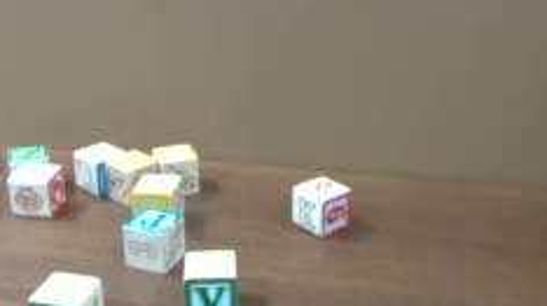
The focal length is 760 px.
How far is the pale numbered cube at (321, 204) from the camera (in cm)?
52.8
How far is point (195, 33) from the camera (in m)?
0.61
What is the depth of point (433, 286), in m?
0.48
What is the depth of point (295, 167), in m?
0.64
